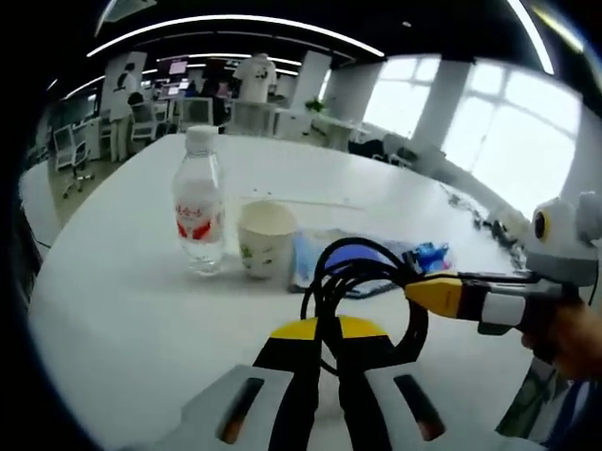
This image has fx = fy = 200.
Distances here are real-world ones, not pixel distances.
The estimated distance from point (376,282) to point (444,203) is 799 millimeters.
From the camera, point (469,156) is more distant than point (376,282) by 1424 millimeters.
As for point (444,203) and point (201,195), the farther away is point (444,203).
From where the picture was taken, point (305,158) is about 746 millimeters away.
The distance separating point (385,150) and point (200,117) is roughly 2383 millimeters.
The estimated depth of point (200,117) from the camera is 1747 millimeters.
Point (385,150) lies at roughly 2507 millimeters from the camera.
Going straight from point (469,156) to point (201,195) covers 2745 millimeters.
